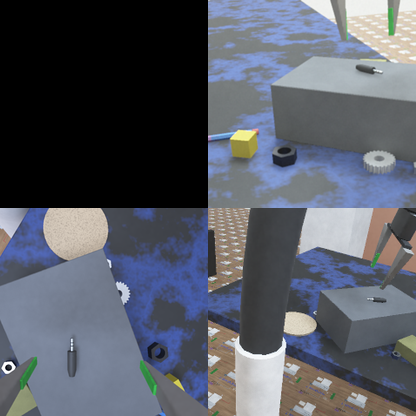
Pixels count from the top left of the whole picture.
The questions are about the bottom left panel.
The nut located at (6, 369) is positioned to the gripper's left.
In the gripper's frame, the nut located at (6, 369) sits relative to its pointing line, up or down, at 2.5 inches down.
Measured left/right from the fingertips, the plug sits 0.7 inches to the left.
